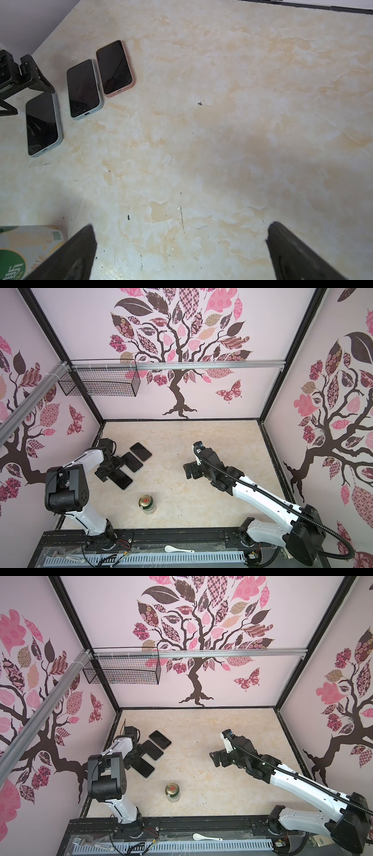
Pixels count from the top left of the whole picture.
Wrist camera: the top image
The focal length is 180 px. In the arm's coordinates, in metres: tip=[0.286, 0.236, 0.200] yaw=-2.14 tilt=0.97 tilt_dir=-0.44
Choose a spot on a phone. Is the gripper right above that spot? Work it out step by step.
Phone: at (42, 123)
Spot straight below the gripper: (208, 235)
Offset right in the image: about -0.351 m
Offset up in the image: about 0.202 m
Image right, in the arm's axes = (cos(yaw), sin(yaw)) = (cos(-2.14), sin(-2.14)) = (-0.539, -0.842)
Image up, in the arm's axes = (-sin(yaw), cos(yaw)) = (0.842, -0.539)
Move = offset right * image right + offset up * image up = -0.351 * (-0.539, -0.842) + 0.202 * (0.842, -0.539) = (0.359, 0.187) m
Target = tip + move = (0.286, 0.236) + (0.359, 0.187) = (0.645, 0.423) m
Length of the move = sqrt(0.359^2 + 0.187^2) = 0.405 m
Lined up (within 0.02 m)? 0.405 >= 0.02, so no
